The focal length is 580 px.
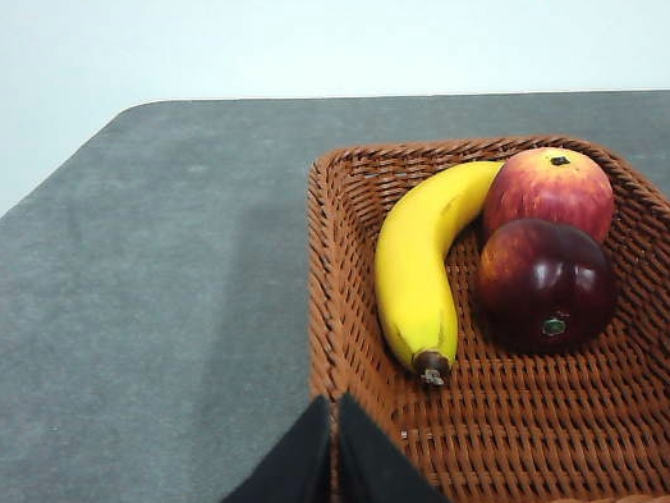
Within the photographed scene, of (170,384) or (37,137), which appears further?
(37,137)

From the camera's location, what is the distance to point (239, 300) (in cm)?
35.6

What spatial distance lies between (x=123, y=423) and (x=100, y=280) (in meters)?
0.13

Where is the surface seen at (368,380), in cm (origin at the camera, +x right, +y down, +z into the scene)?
(1.5, 5.6, 24.9)

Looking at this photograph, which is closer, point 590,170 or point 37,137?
point 590,170

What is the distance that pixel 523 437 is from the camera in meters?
0.25

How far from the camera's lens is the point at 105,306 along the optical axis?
0.35 metres

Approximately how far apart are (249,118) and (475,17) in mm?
273

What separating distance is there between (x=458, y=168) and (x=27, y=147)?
23.31 inches

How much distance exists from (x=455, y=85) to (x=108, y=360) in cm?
52.7

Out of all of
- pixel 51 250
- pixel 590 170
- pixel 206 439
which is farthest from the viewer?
pixel 51 250

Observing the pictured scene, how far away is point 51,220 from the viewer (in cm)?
44.9

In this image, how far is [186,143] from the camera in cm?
59.9

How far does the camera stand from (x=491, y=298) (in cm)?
28.7

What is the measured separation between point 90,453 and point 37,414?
0.04 metres

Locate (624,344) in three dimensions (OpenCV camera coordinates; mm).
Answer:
(150, 48, 300)

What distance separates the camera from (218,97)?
702 mm

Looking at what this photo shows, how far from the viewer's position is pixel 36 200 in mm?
481

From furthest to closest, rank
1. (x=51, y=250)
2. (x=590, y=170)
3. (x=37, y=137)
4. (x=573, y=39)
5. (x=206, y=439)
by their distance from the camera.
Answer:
(x=37, y=137), (x=573, y=39), (x=51, y=250), (x=590, y=170), (x=206, y=439)

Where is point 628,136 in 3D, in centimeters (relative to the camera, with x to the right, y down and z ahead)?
(28.4, -11.1, 57.1)

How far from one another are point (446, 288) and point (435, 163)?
13.9 centimetres

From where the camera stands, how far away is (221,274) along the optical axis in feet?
1.25
